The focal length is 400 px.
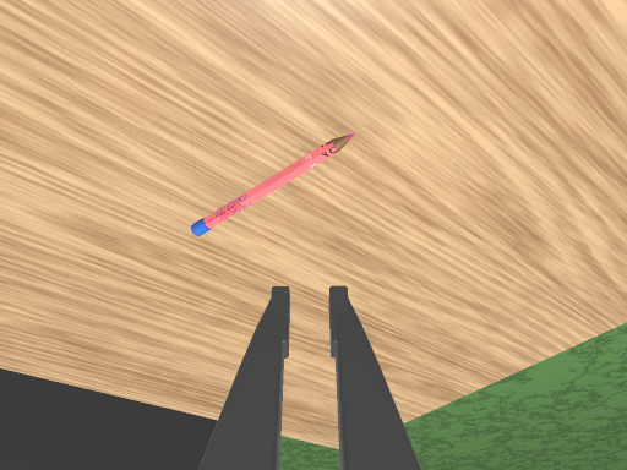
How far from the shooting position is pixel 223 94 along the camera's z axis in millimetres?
180

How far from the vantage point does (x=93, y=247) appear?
246mm

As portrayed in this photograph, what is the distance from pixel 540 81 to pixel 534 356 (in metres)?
0.264

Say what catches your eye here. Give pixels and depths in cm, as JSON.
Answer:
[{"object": "pencil", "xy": [271, 184], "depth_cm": 20.7}]

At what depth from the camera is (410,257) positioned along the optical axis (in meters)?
0.259

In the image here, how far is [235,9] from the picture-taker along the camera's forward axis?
156mm

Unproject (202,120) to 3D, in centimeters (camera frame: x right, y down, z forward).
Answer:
(-5.2, -5.4, 18.9)

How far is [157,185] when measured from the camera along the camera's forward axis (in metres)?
0.214

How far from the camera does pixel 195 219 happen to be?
232 millimetres

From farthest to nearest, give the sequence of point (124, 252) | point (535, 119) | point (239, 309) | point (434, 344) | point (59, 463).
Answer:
1. point (59, 463)
2. point (434, 344)
3. point (239, 309)
4. point (124, 252)
5. point (535, 119)

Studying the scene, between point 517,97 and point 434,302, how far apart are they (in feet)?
0.516

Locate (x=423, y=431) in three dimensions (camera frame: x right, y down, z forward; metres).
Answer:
(0.712, 1.277, 2.615)

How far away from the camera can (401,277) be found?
0.273 meters

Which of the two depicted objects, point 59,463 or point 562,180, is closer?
point 562,180

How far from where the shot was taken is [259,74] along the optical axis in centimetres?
17.4

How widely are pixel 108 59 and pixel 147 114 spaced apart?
1.05 inches

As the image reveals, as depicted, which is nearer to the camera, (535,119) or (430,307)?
(535,119)

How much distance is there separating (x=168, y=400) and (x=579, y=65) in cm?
41.6
